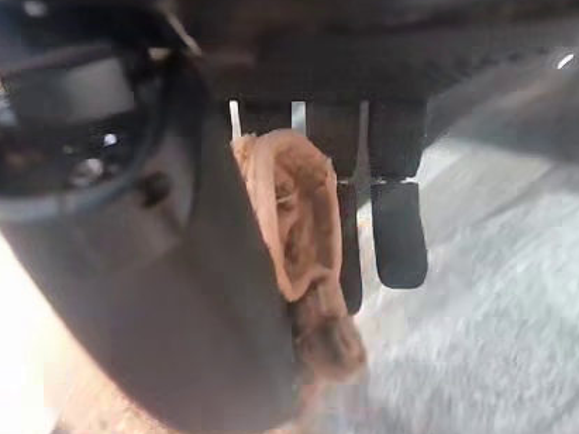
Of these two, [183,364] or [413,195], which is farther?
[413,195]

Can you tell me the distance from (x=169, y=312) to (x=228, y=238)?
1.5cm

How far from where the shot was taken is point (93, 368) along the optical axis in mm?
115

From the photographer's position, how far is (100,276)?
61 millimetres

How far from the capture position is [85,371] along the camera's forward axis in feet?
0.384

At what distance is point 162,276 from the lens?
64mm

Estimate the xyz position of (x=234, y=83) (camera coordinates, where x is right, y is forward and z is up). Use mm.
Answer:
(-9, 70, 22)

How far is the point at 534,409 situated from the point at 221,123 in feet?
1.493

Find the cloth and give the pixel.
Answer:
(299, 236)

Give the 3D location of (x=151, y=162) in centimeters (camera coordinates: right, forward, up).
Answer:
(-1.8, 5.6, 0.7)

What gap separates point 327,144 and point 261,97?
37 mm

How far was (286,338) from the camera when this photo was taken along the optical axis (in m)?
0.090

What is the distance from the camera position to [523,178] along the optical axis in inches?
19.99

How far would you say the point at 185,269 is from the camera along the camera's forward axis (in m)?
0.065

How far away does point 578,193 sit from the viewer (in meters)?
0.465

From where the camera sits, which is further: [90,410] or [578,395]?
[578,395]

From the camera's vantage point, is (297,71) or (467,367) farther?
(467,367)

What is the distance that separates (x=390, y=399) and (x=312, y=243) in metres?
0.450
